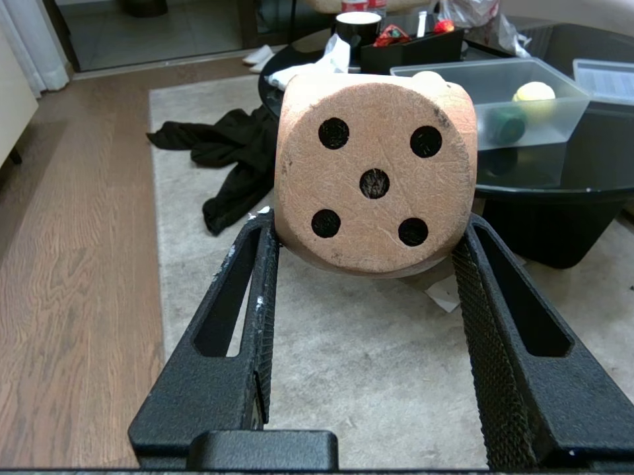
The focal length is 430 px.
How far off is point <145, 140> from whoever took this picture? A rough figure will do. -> 63 in
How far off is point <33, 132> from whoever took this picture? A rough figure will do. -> 66 in
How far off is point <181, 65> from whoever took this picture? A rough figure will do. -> 86 in
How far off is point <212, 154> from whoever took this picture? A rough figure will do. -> 56 in
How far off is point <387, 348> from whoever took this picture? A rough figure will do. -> 34 in
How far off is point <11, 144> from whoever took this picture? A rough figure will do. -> 54 in
